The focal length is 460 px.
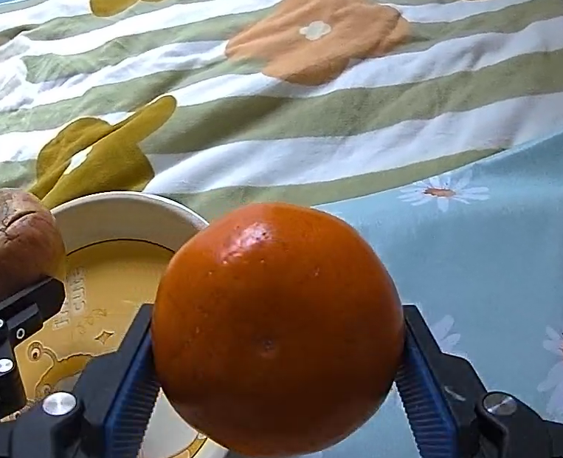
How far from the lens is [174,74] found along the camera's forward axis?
0.681m

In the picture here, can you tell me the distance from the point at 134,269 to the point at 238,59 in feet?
1.600

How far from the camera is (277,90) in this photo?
59.6 centimetres

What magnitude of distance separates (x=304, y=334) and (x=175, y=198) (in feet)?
1.556

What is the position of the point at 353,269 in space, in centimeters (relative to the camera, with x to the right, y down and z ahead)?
(1.5, 0.9, 9.7)

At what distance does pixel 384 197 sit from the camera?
300 mm

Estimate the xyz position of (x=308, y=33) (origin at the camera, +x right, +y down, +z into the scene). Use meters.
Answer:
(0.044, -0.307, 0.668)

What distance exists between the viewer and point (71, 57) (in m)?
0.770

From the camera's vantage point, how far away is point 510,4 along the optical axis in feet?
2.012

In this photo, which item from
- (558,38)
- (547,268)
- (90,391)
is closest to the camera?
(90,391)

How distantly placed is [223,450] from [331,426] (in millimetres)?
106

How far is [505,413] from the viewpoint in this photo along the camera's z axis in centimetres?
7.2

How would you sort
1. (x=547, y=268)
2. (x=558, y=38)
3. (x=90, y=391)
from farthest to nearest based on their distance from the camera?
1. (x=558, y=38)
2. (x=547, y=268)
3. (x=90, y=391)

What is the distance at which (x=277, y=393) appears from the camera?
9.0 cm

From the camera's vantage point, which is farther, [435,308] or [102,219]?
[102,219]

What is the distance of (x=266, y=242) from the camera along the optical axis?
0.097m

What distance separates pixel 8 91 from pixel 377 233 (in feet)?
2.710

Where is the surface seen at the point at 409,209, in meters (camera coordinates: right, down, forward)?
(0.081, -0.012, 0.277)

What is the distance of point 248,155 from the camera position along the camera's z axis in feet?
1.836

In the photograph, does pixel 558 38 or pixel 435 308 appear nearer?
pixel 435 308

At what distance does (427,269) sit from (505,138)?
1.094ft

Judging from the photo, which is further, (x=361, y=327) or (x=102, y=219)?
(x=102, y=219)

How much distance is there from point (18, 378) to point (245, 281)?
0.333 ft
